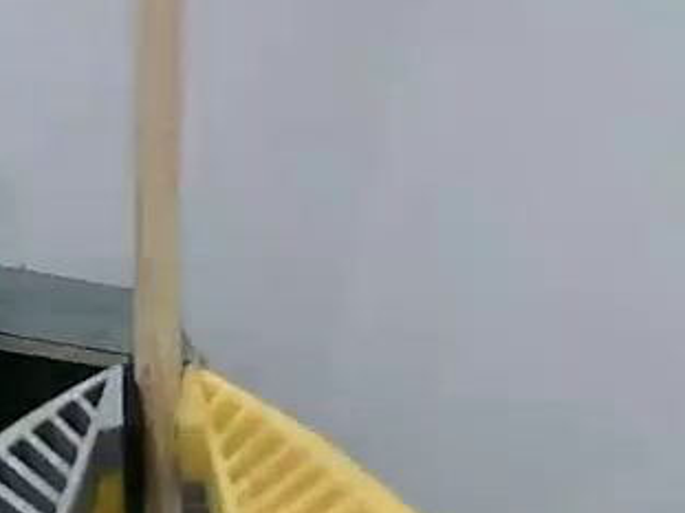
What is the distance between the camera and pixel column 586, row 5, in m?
1.22 m.
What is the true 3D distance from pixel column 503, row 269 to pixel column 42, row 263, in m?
0.82 m.
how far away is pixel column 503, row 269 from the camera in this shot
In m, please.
1.28 m.
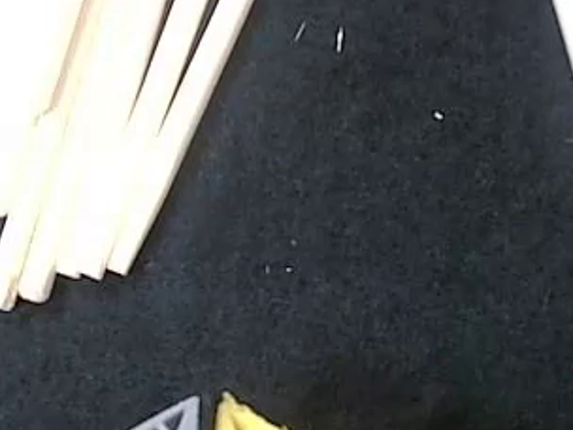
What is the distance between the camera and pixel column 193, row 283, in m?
0.15 m.
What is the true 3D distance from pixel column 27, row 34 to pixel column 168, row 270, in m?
0.05 m.
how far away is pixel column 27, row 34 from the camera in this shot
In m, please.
0.16 m.
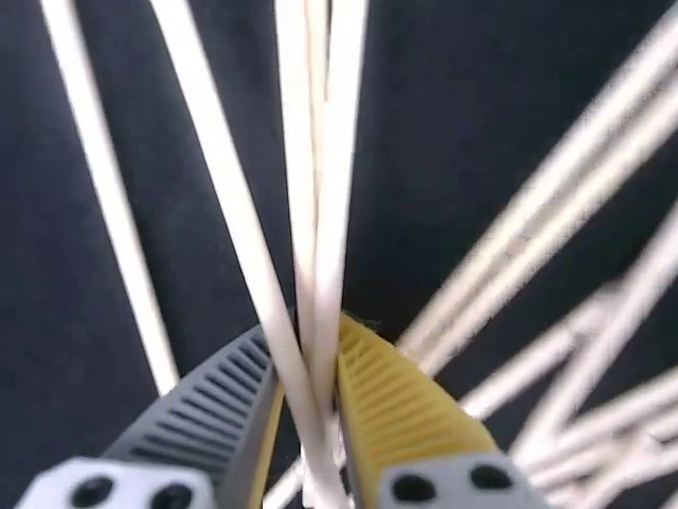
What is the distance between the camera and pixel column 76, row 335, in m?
0.13 m.
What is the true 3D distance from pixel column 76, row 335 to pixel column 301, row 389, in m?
0.07 m.
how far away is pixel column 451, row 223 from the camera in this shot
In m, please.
0.12 m.
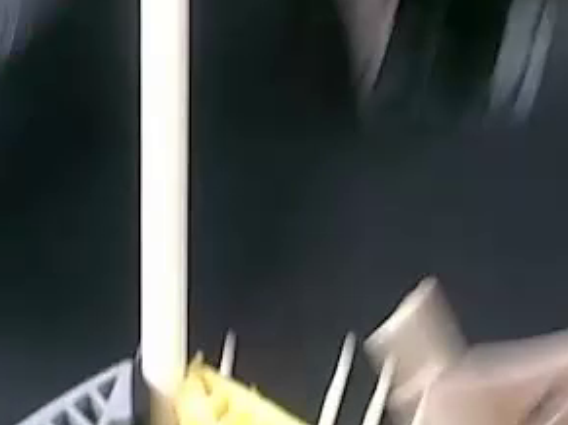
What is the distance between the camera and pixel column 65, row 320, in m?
0.47 m.
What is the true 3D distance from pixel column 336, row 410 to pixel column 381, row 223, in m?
0.12 m.
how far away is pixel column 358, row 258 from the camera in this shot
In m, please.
0.48 m.
